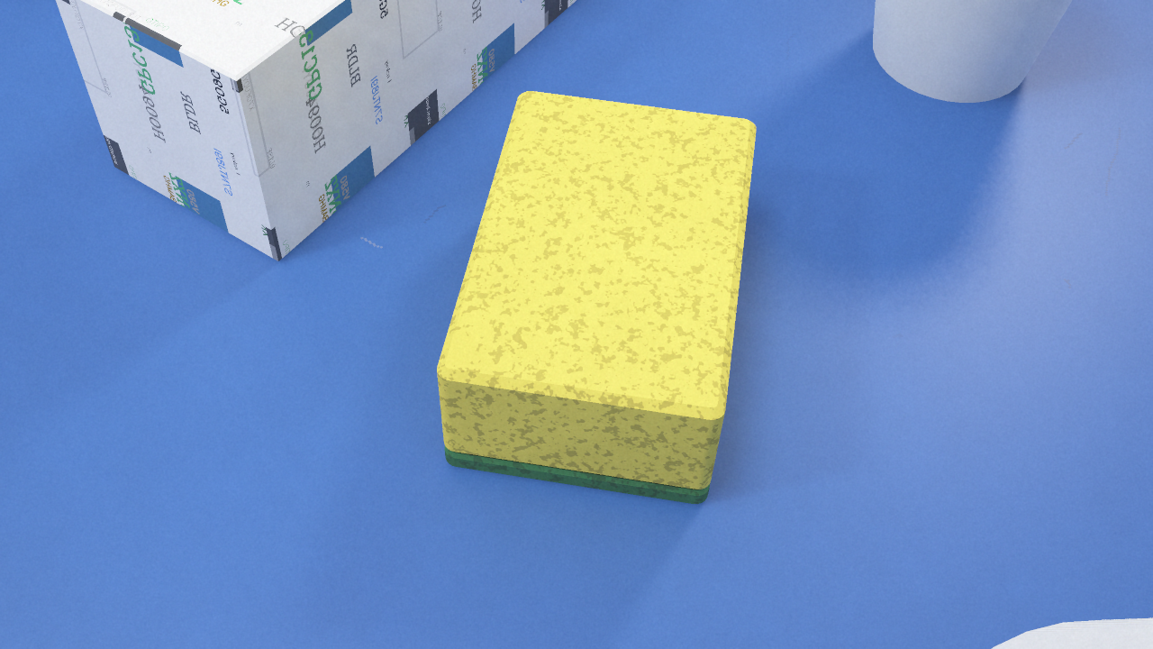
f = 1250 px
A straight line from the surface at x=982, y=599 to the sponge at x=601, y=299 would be 4.6 inches long.
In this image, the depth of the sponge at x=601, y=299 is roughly 12.1 inches.
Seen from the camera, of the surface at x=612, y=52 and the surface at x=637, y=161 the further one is the surface at x=612, y=52.
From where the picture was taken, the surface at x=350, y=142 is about 14.5 inches away.
